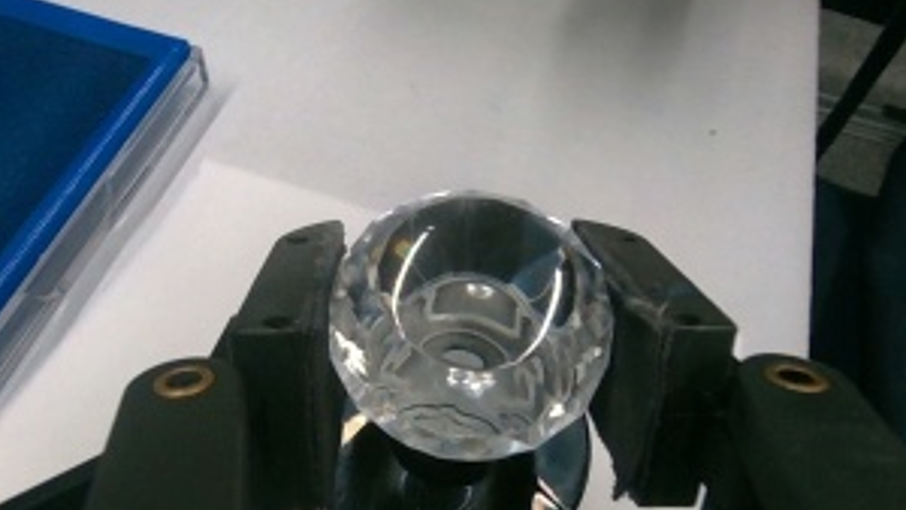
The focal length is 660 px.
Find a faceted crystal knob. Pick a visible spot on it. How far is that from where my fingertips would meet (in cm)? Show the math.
Where the fingertips would meet: at (452, 292), depth ≈ 10.8 cm
Faceted crystal knob: at (469, 306), depth ≈ 10.2 cm
Ahead = object depth - fingertip depth = 10.2 - 10.8 = -0.6 cm
Right of the fingertips ≈ 0.2 cm
Down from the fingertips ≈ 0.2 cm
Distance = sqrt(ahead^2 + right^2 + down^2) = sqrt((-0.6)^2 + 0.2^2 + 0.2^2) = 0.7 cm
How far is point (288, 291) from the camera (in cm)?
9.0
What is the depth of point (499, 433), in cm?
9.2
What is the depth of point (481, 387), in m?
0.09
